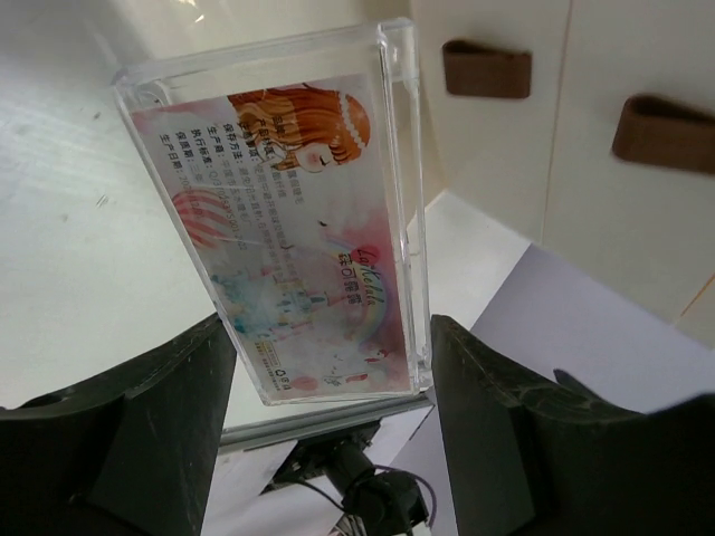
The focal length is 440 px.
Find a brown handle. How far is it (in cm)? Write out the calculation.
Position in the image: (477, 69)
Opposite edges: (443, 66), (529, 72)
Span in pixels = sqrt((529 - 443)^2 + (72 - 66)^2) = 86 px
True span: about 3.5 cm
Depth = focal length * true span / span in pixels = 440 * 3.5 / 86 = 17.9 cm
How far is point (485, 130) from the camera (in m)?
0.22
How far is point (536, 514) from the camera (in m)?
0.07
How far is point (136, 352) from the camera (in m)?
0.31
